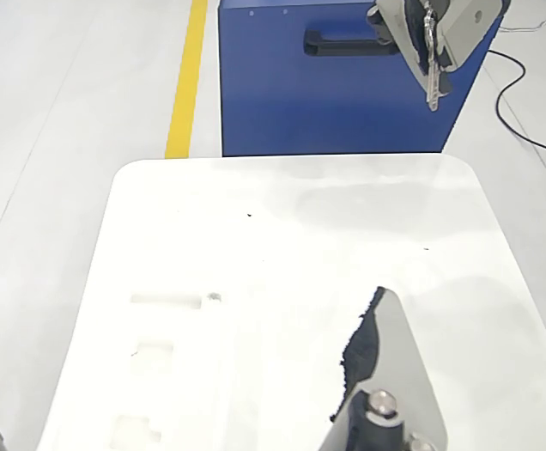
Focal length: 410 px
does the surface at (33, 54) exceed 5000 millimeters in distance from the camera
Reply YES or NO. NO.
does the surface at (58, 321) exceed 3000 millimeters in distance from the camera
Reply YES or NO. NO.
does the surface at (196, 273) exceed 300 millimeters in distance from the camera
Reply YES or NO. YES.
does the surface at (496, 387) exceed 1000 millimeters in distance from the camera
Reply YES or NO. NO.
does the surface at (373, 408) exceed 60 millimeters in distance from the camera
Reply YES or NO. YES.
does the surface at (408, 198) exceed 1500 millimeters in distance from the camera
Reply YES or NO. NO.
